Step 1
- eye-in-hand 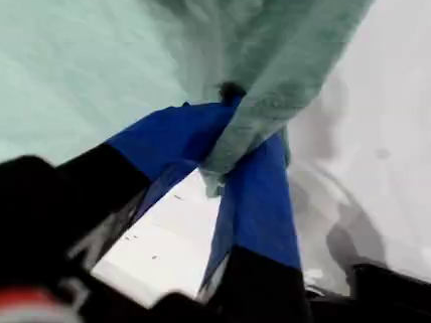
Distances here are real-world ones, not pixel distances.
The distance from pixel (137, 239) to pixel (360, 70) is 23.1 cm.
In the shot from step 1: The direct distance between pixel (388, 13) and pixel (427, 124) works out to 6.0 cm.
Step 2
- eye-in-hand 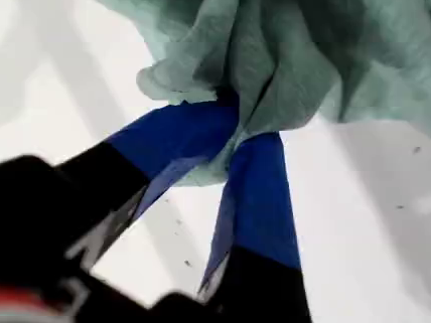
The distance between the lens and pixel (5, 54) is 29.2 cm.
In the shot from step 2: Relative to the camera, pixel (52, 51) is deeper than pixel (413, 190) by 6.7 cm.
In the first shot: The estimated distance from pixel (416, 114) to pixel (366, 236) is 10.3 cm.
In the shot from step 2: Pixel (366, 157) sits 20.8 cm from the camera.
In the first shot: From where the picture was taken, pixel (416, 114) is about 21.4 cm away.
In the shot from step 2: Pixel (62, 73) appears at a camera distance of 27.6 cm.
